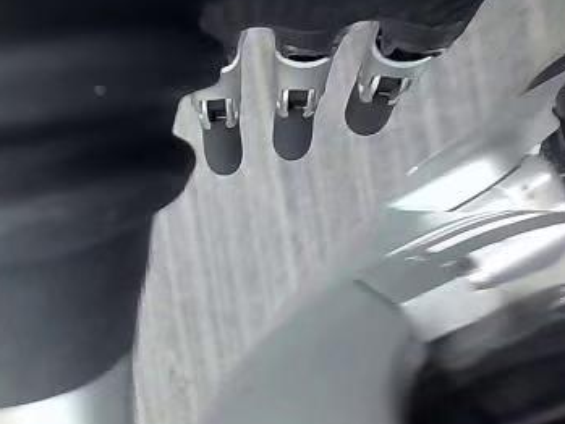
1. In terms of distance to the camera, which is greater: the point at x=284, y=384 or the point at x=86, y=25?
The point at x=284, y=384.
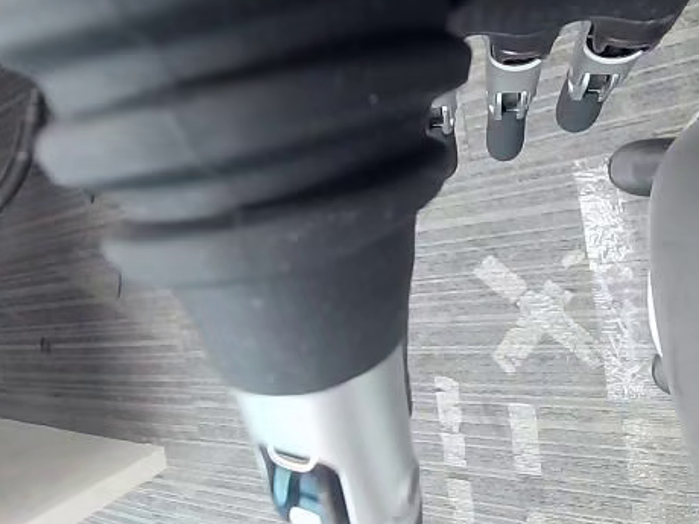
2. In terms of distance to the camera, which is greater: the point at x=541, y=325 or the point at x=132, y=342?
The point at x=132, y=342.
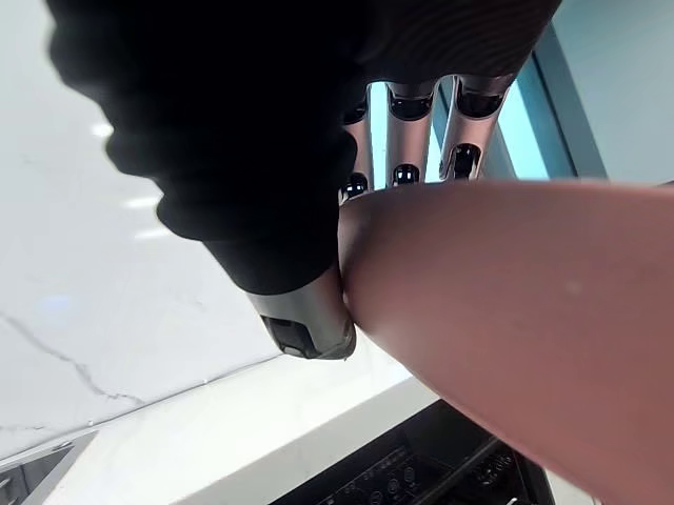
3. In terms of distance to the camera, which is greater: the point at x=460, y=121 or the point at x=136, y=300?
The point at x=136, y=300.
